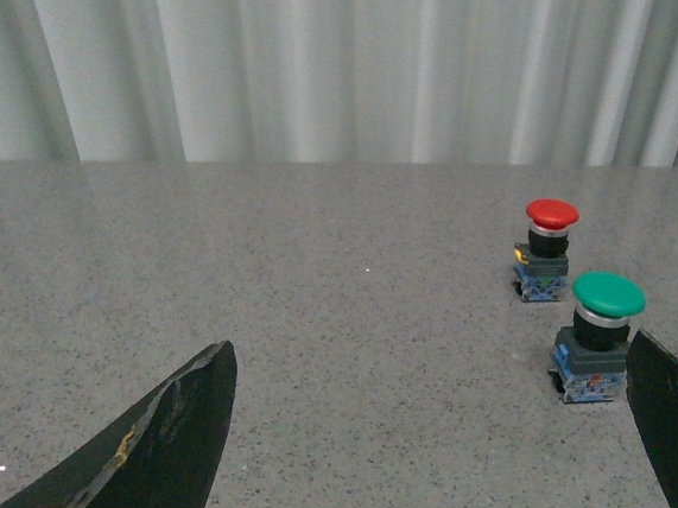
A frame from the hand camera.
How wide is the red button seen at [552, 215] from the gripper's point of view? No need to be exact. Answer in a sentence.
The breadth of the red button seen at [552, 215] is about 4 cm.
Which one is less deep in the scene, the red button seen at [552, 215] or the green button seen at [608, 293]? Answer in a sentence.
Checking the red button seen at [552, 215] against the green button seen at [608, 293], the one with less depth is the green button.
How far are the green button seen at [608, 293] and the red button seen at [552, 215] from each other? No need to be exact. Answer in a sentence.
The real-world distance between the green button seen at [608, 293] and the red button seen at [552, 215] is approximately 10 cm.
